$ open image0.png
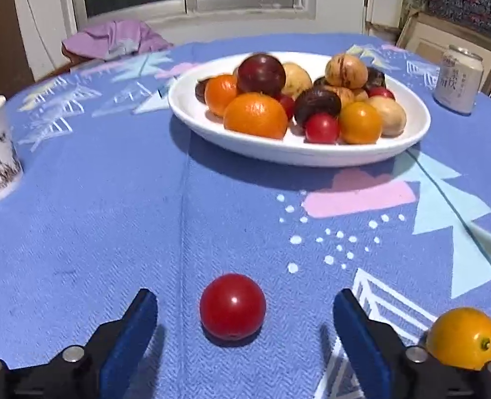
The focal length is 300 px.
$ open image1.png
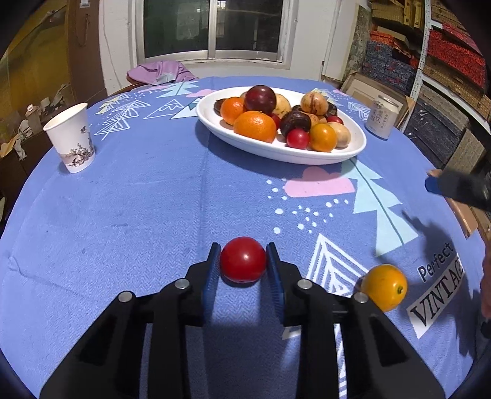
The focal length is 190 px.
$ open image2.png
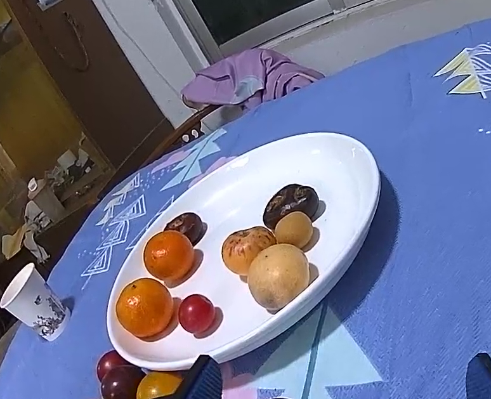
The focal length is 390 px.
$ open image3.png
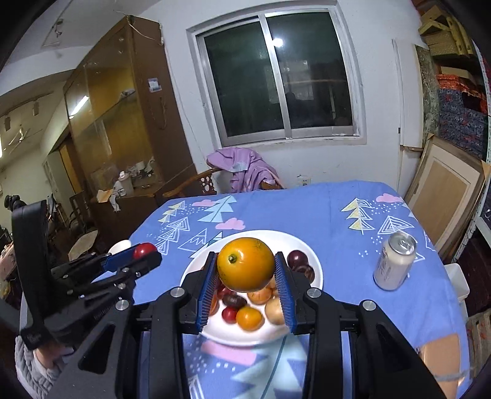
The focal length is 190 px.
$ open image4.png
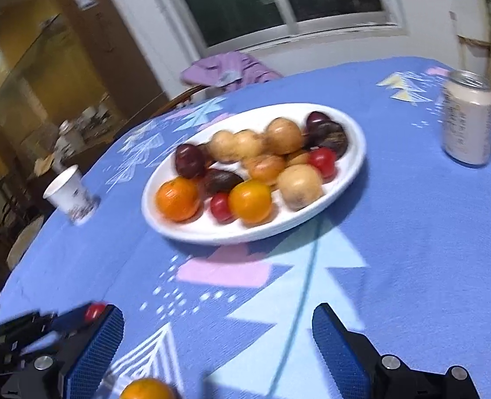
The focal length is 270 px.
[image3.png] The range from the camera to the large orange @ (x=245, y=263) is 105 millimetres.
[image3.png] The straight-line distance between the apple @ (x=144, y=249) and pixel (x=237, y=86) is 1485 millimetres.
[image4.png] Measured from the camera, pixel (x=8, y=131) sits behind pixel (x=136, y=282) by 1135 millimetres.
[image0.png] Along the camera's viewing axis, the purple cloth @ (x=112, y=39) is 906 millimetres out.
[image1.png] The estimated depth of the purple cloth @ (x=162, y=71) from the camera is 789 millimetres.
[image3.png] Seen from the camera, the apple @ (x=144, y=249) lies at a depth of 183 millimetres.
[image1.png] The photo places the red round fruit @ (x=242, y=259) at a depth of 107 millimetres.
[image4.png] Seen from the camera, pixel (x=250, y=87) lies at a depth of 586 millimetres.
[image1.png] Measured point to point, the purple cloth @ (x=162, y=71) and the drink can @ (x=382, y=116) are 1042 millimetres apart.
